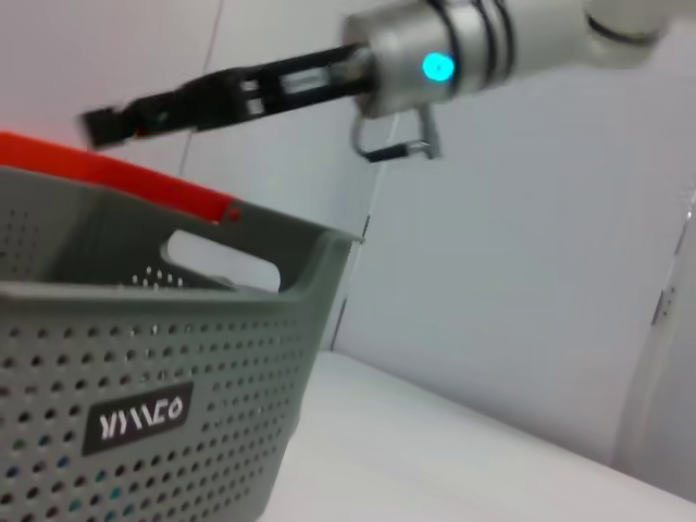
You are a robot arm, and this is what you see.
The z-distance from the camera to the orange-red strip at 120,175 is 52.6 cm.
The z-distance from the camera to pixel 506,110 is 87.7 cm.
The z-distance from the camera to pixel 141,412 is 28.0 cm.
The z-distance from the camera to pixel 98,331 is 24.8 cm.
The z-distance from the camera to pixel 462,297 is 90.2 cm.
